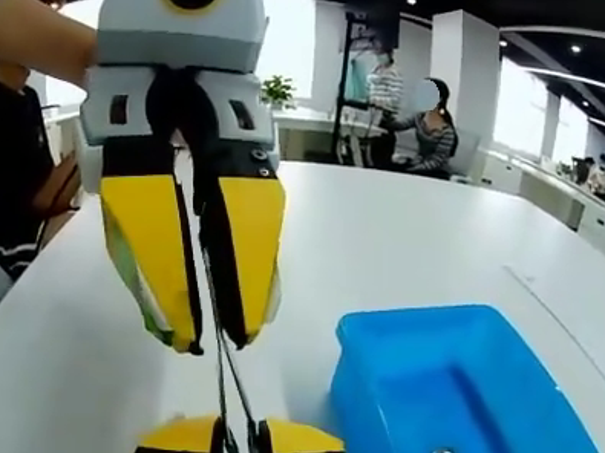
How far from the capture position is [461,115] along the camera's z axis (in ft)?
11.930

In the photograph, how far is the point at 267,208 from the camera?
9.3 cm

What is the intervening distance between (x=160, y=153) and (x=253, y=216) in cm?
3.4

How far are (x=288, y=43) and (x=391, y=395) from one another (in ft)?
14.693

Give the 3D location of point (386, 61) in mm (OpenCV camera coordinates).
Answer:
(547, -1011, 1760)

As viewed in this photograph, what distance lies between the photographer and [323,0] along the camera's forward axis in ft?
12.103

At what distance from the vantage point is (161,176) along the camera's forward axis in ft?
0.265

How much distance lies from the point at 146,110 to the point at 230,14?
6.0 cm

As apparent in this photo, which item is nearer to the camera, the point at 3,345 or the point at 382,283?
the point at 3,345

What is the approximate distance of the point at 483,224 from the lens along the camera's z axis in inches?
21.20

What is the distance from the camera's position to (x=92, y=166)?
8.8cm

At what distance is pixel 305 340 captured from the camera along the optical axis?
0.213 metres

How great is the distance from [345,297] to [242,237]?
20.0 centimetres

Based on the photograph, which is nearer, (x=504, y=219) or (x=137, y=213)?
(x=137, y=213)

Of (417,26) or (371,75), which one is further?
(417,26)

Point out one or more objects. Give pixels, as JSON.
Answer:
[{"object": "container", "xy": [518, 406]}]

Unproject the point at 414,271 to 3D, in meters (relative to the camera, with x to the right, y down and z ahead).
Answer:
(0.120, 0.044, 0.328)

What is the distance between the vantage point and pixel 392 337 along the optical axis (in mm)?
171
